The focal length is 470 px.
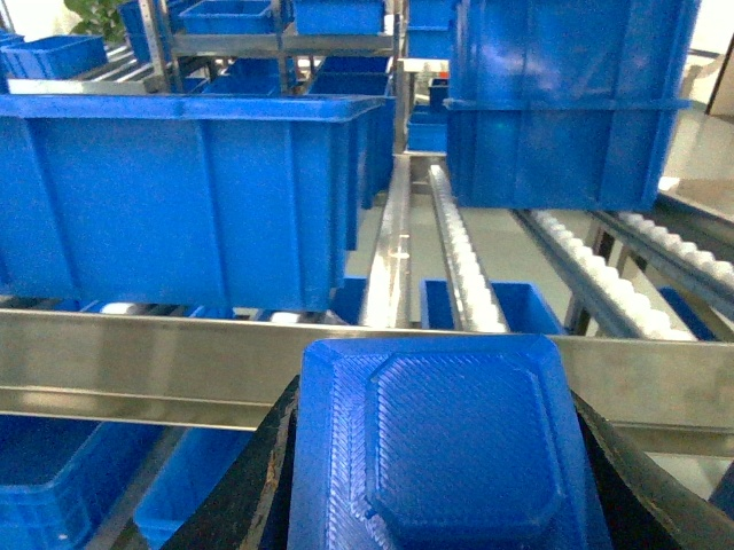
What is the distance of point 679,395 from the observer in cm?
32.8

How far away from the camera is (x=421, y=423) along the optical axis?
6.8 cm

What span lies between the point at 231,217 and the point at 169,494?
0.55 m

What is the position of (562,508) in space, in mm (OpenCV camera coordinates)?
(25, 31, 63)

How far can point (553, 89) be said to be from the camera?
2.269ft

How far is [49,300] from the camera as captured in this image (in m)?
0.41

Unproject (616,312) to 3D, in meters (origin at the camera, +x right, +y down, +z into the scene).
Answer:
(0.229, 0.025, 0.442)

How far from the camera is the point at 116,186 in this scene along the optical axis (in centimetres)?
35.4

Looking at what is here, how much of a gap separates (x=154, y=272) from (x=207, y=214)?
0.07 meters

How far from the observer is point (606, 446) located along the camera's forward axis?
7.1 cm

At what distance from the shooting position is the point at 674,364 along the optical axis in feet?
1.05

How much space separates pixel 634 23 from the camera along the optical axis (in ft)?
2.11

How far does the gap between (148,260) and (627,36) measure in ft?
2.27

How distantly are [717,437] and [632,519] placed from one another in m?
0.36

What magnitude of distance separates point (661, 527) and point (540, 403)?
0.068ft

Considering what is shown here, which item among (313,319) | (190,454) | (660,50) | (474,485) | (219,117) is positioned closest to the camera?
(474,485)

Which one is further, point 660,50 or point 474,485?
point 660,50

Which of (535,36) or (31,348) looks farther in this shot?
(535,36)

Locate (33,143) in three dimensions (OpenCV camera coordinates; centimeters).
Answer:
(-25.3, -10.6, 34.0)

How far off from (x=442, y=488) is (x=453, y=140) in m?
0.75

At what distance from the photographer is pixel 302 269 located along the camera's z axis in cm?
38.0

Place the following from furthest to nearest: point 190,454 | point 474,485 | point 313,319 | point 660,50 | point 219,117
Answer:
point 190,454 > point 660,50 > point 313,319 > point 219,117 > point 474,485

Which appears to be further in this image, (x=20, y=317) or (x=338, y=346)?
(x=20, y=317)
